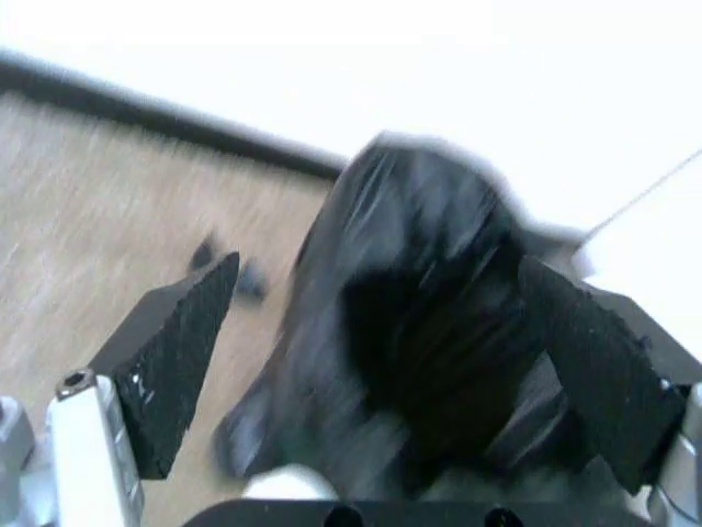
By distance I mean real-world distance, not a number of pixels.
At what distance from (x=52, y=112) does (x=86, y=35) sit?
0.10m

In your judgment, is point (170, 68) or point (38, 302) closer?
point (38, 302)

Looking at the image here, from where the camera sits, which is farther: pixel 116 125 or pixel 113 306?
pixel 116 125

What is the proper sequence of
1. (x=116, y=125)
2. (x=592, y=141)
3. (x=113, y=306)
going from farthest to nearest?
(x=592, y=141), (x=116, y=125), (x=113, y=306)

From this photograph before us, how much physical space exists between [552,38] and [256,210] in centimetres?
47.5

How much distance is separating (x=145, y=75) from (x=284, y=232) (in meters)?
0.24

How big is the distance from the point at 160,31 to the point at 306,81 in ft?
0.58

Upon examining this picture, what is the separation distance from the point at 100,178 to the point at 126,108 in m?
0.07

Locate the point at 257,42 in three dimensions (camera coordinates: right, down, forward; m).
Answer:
(-0.114, -0.203, 0.429)

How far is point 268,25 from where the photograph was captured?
0.42 m

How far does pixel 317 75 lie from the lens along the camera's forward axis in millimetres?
476

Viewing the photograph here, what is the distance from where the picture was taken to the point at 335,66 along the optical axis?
0.47 meters

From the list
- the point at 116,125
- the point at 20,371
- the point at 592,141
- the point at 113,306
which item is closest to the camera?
the point at 20,371

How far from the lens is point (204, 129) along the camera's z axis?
0.49 m

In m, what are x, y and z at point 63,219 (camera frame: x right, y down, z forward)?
(-0.326, -0.039, 0.394)

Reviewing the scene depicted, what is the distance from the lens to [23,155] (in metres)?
0.40

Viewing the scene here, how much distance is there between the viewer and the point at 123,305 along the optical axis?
0.39 m

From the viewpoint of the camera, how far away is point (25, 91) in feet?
1.33

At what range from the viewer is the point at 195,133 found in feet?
1.62

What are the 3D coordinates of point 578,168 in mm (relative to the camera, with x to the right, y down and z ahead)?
(480, -152, 741)

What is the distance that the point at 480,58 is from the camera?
1.666 ft

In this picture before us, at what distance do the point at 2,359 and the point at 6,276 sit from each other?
0.07m

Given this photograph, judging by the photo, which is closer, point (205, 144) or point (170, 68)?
point (170, 68)
